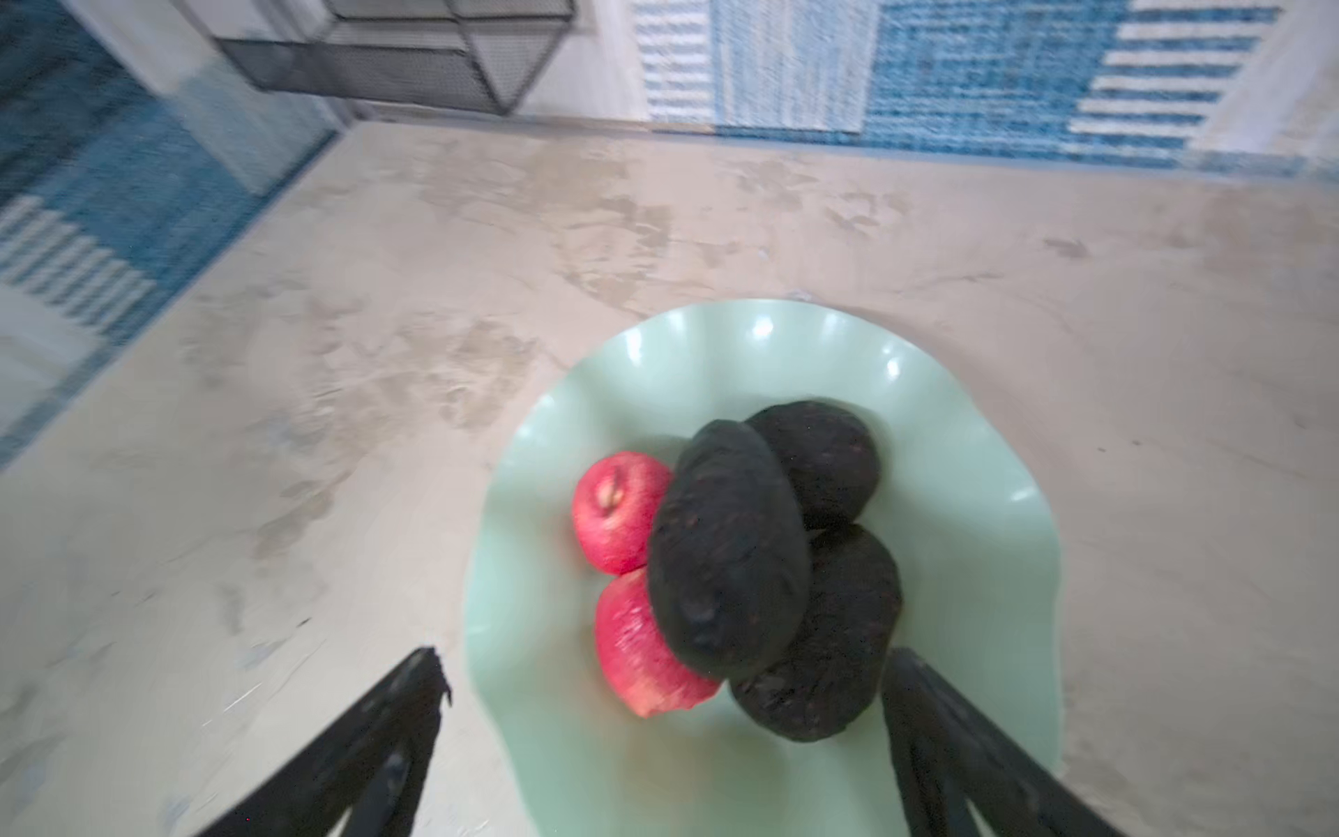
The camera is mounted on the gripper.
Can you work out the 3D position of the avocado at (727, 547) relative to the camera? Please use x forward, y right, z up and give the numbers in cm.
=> (15.1, 2.1, -4.1)
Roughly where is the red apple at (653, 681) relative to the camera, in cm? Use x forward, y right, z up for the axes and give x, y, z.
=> (18.2, -0.4, -9.8)
